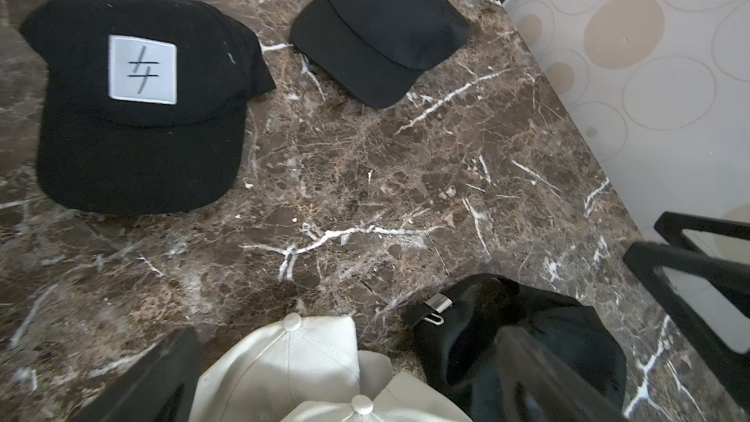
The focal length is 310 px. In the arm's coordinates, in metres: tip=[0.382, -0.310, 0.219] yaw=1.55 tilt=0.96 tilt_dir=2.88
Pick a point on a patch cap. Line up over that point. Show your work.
Patch cap: at (139, 104)
Going straight down, the gripper lands at: (278, 332)
Offset right in the picture ≈ -0.134 m
Offset up in the picture ≈ 0.165 m
Picture right, in the arm's axes = (cos(yaw), sin(yaw)) = (cos(1.55), sin(1.55)) = (0.021, 1.000)
Picture up, in the arm's axes = (-sin(yaw), cos(yaw)) = (-1.000, 0.021)
Move = offset right × picture right + offset up × picture up = -0.134 × (0.021, 1.000) + 0.165 × (-1.000, 0.021) = (-0.168, -0.131) m
Target = tip + move = (0.382, -0.310) + (-0.168, -0.131) = (0.214, -0.441) m
Length of the move = √((-0.168)² + (-0.131)²) = 0.213 m
Lined up to begin with (within 0.02 m)? 0.213 ≥ 0.02, so no
